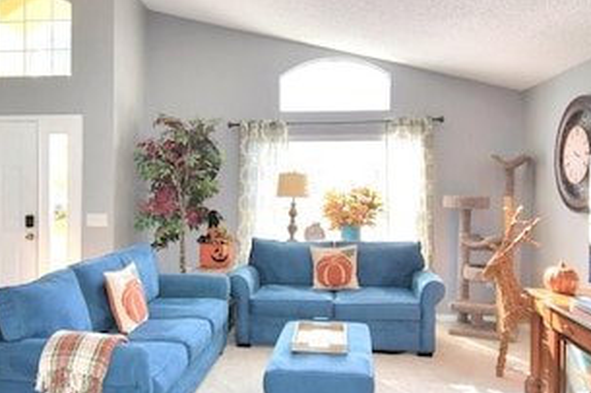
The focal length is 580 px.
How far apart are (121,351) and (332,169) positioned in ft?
11.8

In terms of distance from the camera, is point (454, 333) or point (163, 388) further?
point (454, 333)

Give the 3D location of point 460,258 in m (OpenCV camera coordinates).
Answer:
(1.54, 0.58, 5.60)

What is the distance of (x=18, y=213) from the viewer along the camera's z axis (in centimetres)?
515

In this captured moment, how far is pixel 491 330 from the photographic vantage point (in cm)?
536

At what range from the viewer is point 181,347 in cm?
318

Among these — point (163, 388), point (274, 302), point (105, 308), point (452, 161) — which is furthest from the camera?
point (452, 161)

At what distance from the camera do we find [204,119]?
19.6ft

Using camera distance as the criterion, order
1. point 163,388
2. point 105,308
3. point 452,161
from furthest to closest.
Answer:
point 452,161 → point 105,308 → point 163,388

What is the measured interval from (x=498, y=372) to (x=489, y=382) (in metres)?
0.15

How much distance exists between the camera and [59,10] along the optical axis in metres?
5.26

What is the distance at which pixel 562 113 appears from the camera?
4.81 metres

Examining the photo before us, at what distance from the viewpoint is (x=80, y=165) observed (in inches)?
201

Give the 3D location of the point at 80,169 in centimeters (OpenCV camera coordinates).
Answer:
(-195, -25, 511)

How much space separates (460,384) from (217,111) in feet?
11.4

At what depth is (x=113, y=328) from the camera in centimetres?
359

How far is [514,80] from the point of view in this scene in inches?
215

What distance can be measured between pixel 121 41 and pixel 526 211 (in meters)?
4.17

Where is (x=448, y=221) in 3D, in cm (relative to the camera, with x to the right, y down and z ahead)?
(150, 25, 585)

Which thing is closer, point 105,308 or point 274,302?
point 105,308

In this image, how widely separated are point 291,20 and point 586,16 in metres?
2.35

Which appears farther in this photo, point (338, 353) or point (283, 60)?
point (283, 60)

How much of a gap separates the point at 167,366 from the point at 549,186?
12.3ft
